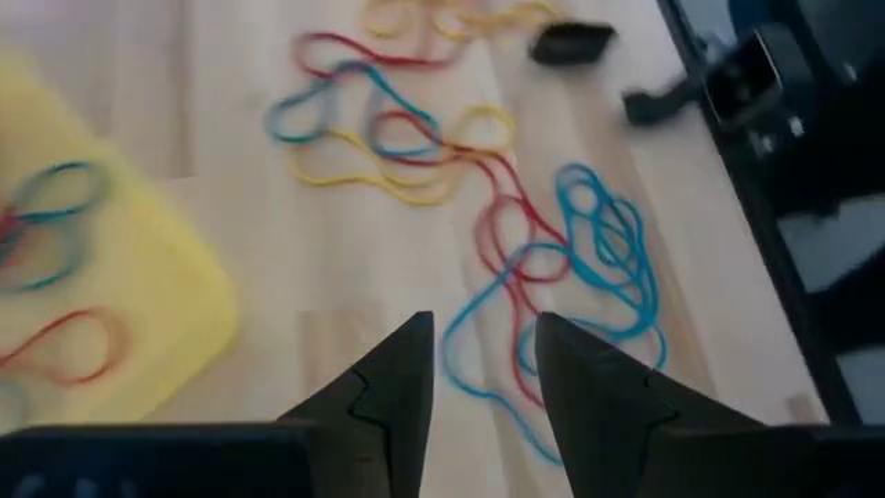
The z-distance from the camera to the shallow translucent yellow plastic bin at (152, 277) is 8.3 inches.
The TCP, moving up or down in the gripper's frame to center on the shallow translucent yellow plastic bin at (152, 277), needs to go 1.1 inches down.
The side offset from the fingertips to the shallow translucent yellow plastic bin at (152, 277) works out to 5.9 inches left.
